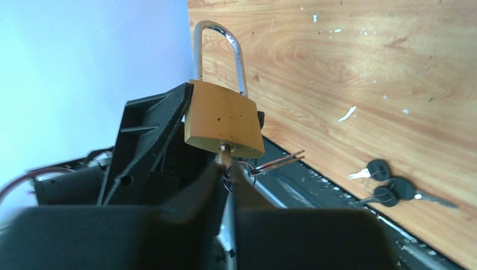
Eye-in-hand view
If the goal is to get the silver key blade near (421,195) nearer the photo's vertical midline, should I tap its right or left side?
Right.

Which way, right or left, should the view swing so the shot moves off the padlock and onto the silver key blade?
Right.

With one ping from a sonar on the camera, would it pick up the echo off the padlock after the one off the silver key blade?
No.

